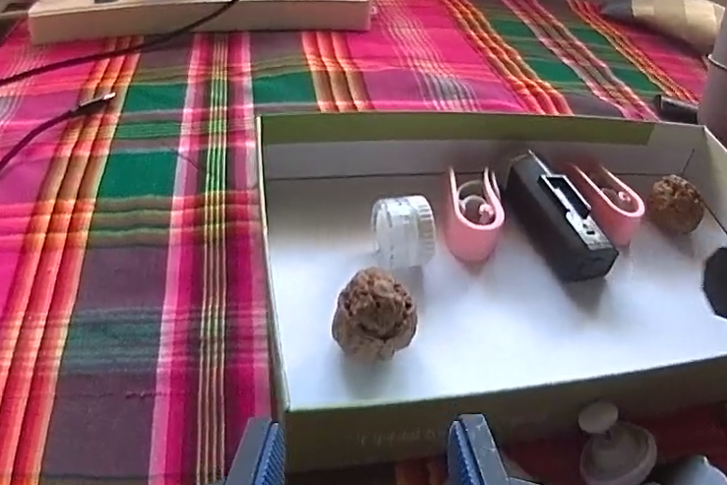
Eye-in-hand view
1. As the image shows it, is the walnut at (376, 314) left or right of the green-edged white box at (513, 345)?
left
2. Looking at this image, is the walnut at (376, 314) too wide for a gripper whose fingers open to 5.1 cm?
No.
